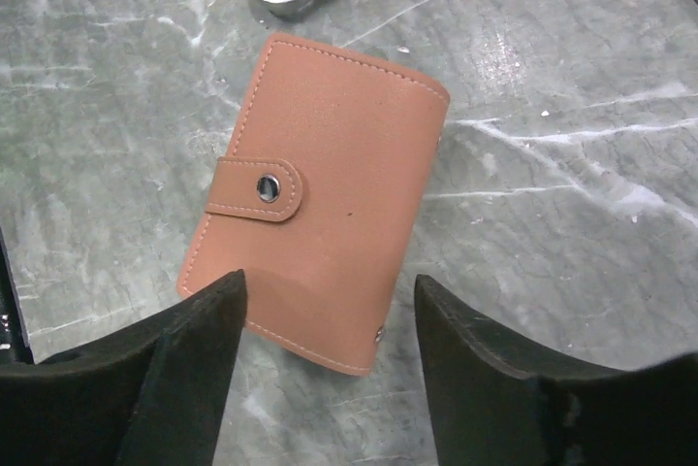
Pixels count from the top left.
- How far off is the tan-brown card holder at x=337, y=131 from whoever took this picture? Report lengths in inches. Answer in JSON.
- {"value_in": 6}
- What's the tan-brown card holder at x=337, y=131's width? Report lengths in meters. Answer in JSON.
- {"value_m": 0.08}
